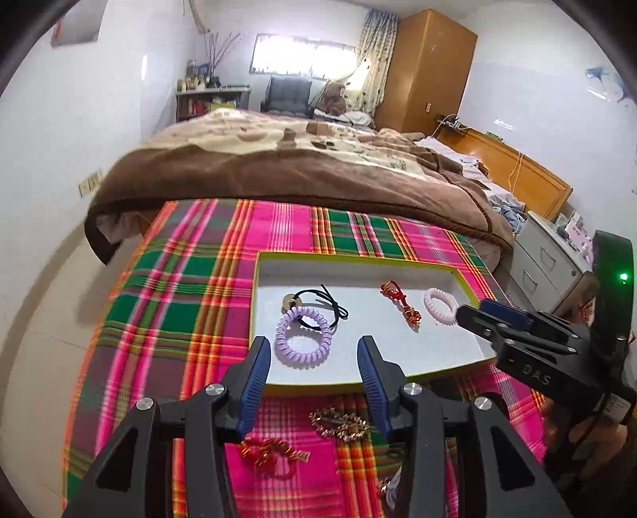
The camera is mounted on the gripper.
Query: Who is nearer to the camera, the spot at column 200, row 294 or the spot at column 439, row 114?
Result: the spot at column 200, row 294
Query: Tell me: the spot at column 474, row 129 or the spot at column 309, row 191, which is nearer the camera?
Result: the spot at column 309, row 191
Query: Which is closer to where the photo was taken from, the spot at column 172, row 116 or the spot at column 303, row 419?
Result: the spot at column 303, row 419
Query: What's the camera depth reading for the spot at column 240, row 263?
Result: around 29.3 cm
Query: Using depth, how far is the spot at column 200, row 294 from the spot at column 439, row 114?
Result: around 252.1 cm
